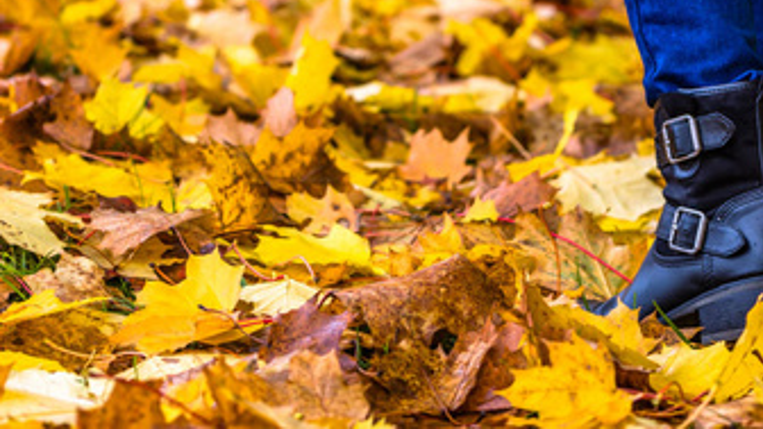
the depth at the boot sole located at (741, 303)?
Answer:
The depth is 1097 millimetres.
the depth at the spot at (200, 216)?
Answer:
The depth is 1211 millimetres.
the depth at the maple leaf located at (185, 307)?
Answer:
The depth is 1084 millimetres.
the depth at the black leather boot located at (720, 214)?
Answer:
The depth is 1104 millimetres.
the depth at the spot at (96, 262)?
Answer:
The depth is 1167 millimetres.
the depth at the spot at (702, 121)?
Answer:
The depth is 1085 millimetres.
